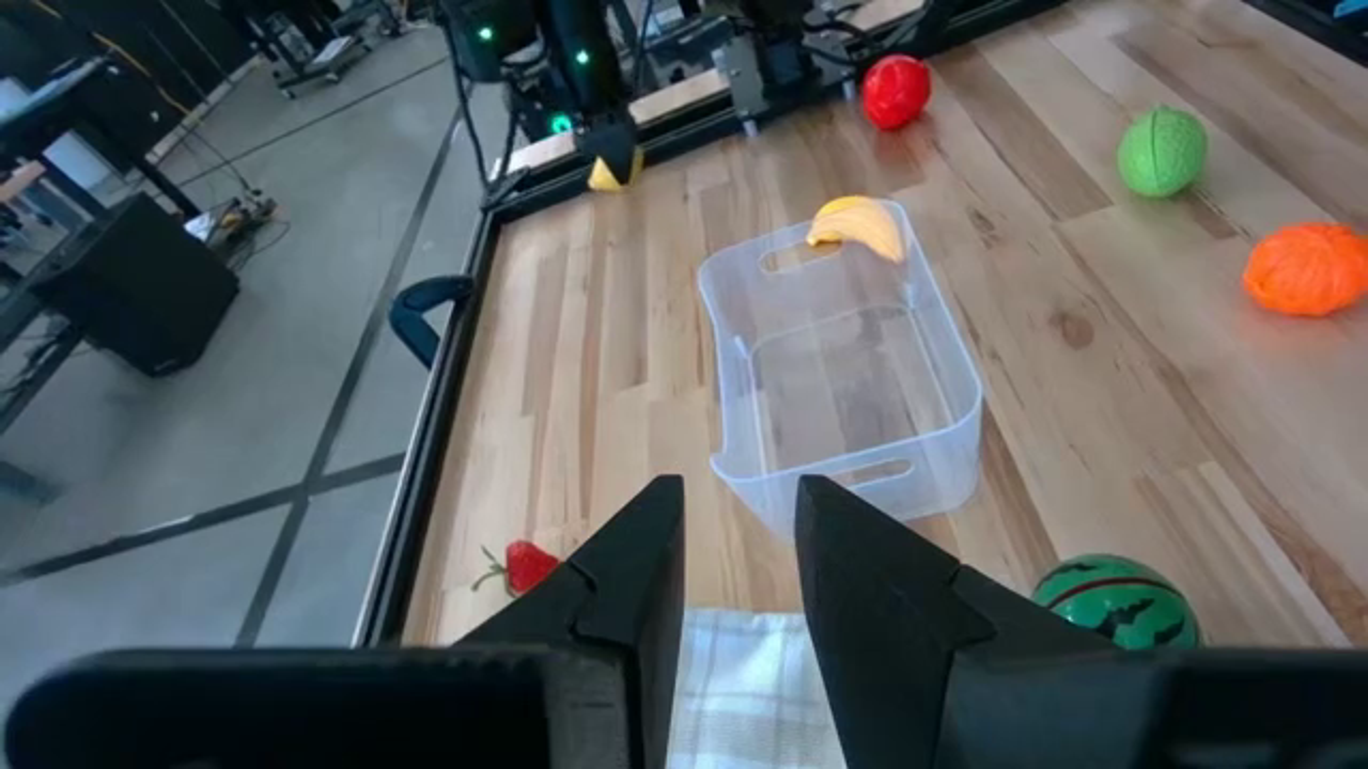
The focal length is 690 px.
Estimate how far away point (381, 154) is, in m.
4.281
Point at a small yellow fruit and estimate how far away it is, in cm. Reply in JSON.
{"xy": [851, 216], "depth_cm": 53.8}
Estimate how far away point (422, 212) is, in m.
3.456
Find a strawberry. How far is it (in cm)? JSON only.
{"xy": [529, 562], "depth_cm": 45.8}
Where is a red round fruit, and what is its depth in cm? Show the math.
Position in the image: (894, 92)
Opposite edges: (862, 92), (928, 92)
Size in pixels = 928 - 862 = 66 px
Real size ≈ 5.8 cm
Distance from the camera = focal length * real size / size in pixels = 690 * 5.8 / 66 = 60.6 cm
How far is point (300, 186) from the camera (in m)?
4.525
